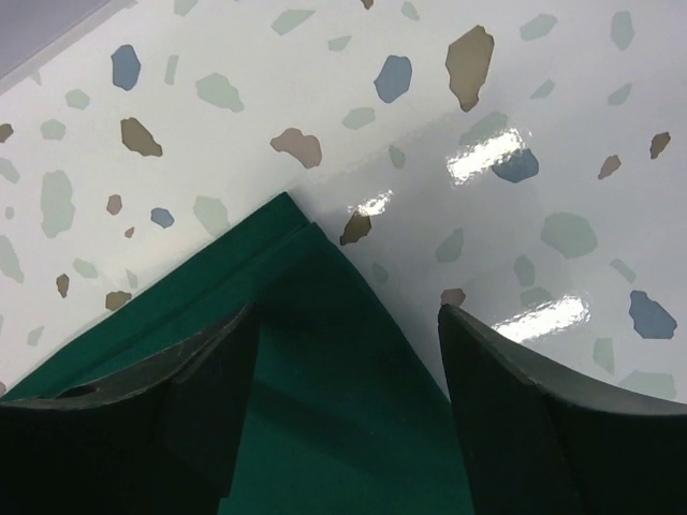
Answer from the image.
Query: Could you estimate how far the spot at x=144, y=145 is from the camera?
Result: 16.1 cm.
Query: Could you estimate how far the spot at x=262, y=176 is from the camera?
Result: 15.8 cm.
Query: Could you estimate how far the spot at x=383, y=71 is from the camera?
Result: 14.6 cm.
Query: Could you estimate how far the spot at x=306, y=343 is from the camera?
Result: 16.4 cm.
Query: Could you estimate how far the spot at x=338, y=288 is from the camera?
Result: 15.9 cm.
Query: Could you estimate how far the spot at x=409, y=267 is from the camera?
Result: 15.7 cm.
